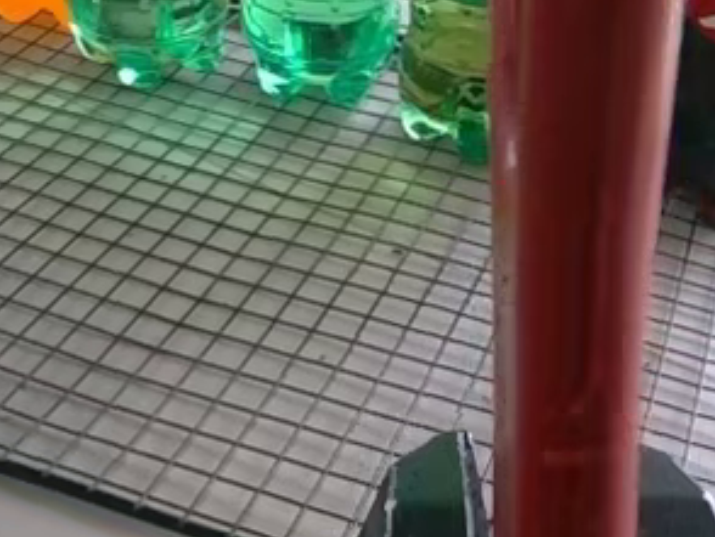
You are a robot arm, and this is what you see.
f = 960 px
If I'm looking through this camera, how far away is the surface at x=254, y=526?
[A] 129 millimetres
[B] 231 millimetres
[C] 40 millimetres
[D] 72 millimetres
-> B
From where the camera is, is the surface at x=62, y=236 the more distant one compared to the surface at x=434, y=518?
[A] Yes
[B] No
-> A
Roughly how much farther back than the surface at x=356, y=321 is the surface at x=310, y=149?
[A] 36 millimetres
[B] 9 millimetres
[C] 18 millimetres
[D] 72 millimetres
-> D
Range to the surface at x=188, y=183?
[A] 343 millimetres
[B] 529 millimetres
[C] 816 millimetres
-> A
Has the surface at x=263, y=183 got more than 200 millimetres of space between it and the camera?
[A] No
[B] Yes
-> B
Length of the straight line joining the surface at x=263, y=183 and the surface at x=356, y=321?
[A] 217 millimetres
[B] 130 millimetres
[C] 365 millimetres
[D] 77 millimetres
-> D
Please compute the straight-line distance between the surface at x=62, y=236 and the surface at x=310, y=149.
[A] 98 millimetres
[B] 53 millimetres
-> A
